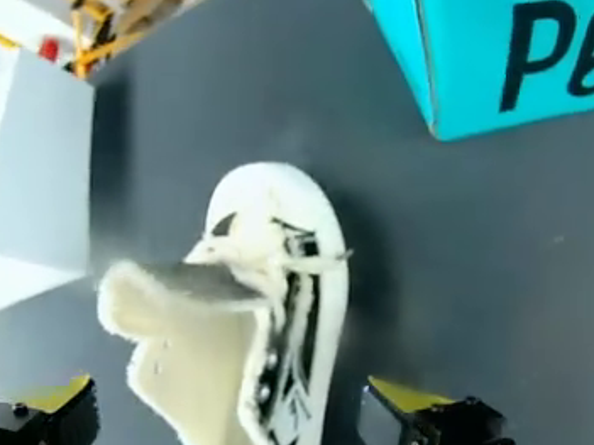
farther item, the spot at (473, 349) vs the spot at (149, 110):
the spot at (149, 110)
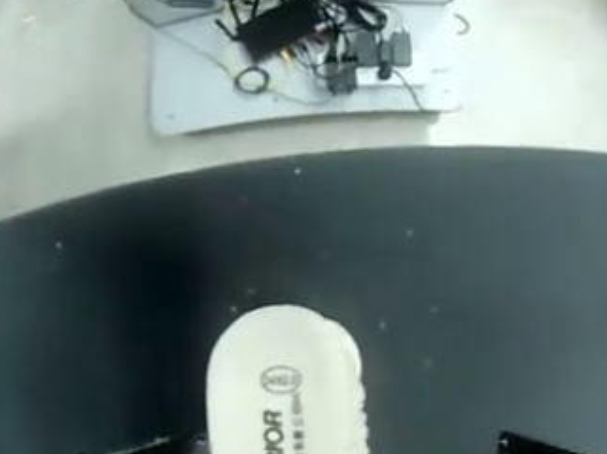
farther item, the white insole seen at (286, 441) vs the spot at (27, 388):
the spot at (27, 388)
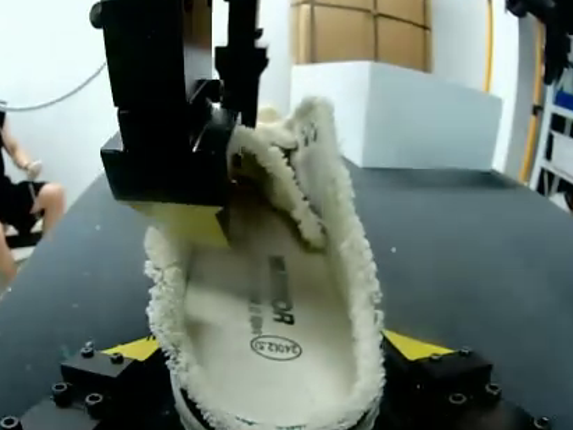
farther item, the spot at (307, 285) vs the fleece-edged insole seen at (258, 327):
the spot at (307, 285)
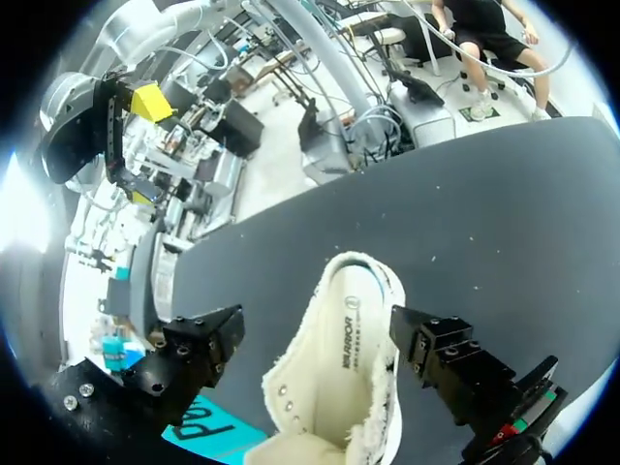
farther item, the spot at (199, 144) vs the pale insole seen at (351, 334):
the spot at (199, 144)
